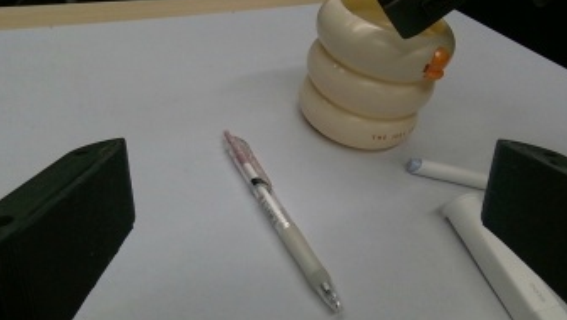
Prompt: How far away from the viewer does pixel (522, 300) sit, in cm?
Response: 20.6 cm.

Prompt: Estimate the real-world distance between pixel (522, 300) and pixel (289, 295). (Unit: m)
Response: 0.131 m.

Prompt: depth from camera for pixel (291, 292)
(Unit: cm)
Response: 20.2 cm.

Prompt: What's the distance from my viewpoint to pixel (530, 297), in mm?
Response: 205 mm.

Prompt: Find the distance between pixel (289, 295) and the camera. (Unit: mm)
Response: 201 mm.

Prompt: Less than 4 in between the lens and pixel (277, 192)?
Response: No.

